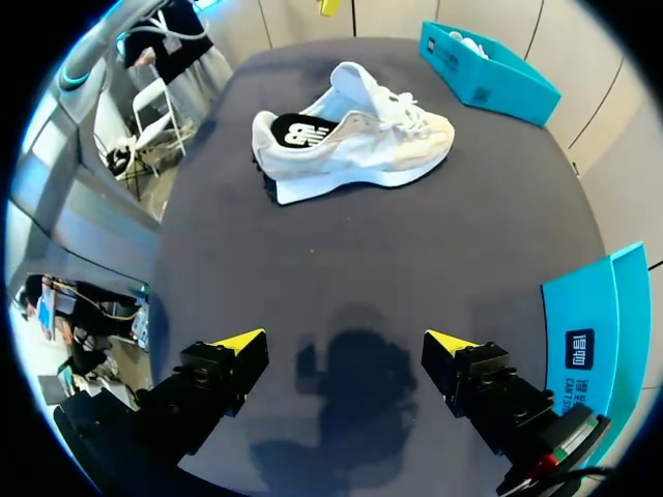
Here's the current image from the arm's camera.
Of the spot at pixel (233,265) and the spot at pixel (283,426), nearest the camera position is the spot at pixel (283,426).
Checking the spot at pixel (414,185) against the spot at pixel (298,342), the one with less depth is the spot at pixel (298,342).
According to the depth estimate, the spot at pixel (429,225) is 27.0 centimetres from the camera.
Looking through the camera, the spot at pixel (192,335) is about 24.0 centimetres away.
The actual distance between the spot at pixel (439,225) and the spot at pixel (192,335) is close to 38.0 centimetres.
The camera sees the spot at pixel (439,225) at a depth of 26.9 centimetres.
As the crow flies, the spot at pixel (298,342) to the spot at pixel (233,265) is 13.6 centimetres.
